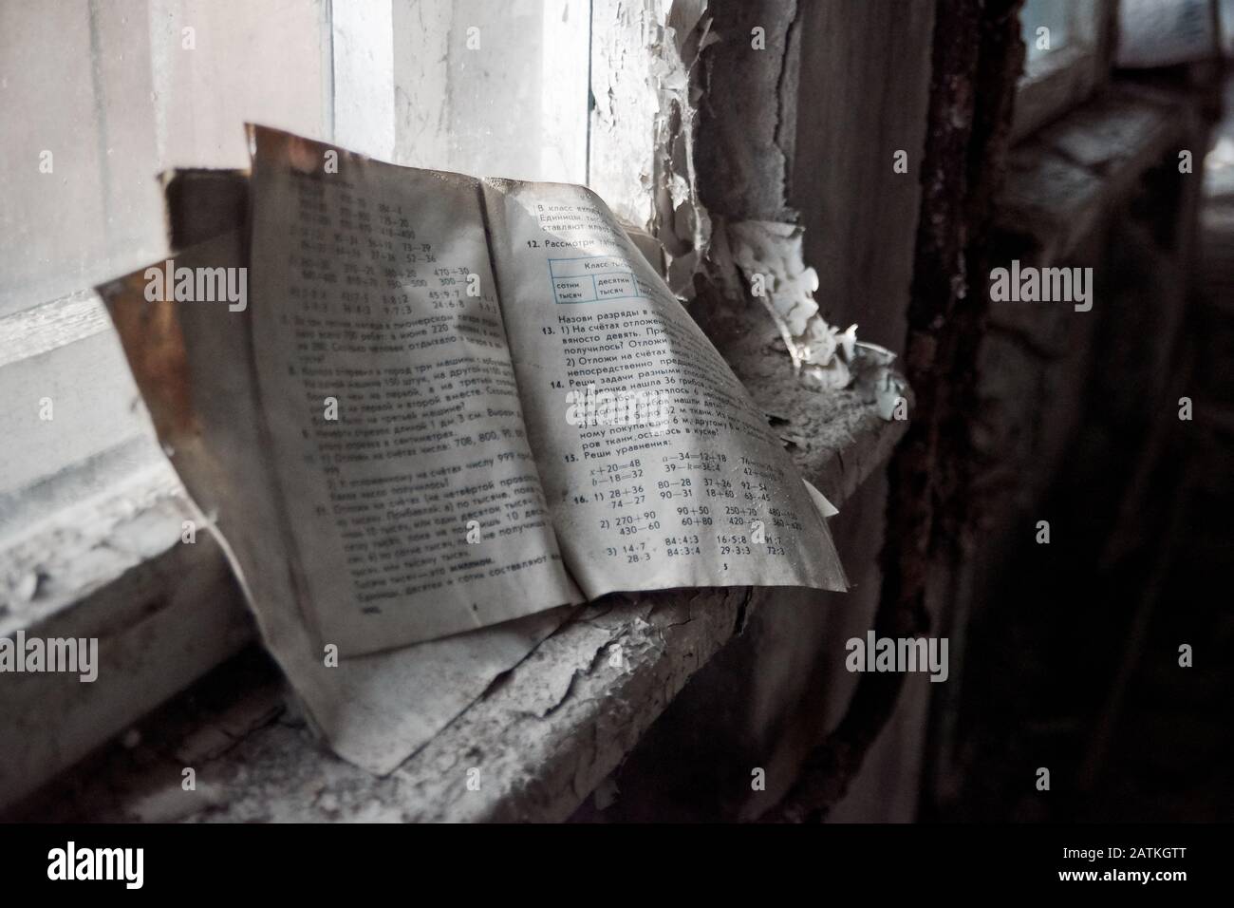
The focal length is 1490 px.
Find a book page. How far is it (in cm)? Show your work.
Pixel: (257, 525)
Opposite edges: (128, 278), (424, 743)
Size in the image = sqrt((424 - 128)**2 + (743 - 278)**2) = 551 px
Physical size ~ 18.1 cm
Distance = focal length * physical size / size in the image = 1490 * 18.1 / 551 = 48.9 cm
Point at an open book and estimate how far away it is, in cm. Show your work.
Pixel: (444, 424)
Opposite edges: (99, 288), (839, 578)
Size in the image = sqrt((839 - 99)**2 + (578 - 288)**2) = 795 px
Physical size ~ 29.1 cm
Distance = focal length * physical size / size in the image = 1490 * 29.1 / 795 = 54.5 cm
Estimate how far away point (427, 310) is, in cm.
56.4
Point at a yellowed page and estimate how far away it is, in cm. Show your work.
Pixel: (391, 402)
Opposite edges: (328, 146), (451, 632)
Size in the image = sqrt((451 - 328)**2 + (632 - 146)**2) = 501 px
Physical size ~ 18.0 cm
Distance = focal length * physical size / size in the image = 1490 * 18.0 / 501 = 53.5 cm
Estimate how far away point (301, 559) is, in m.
0.50
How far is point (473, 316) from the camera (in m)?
0.58
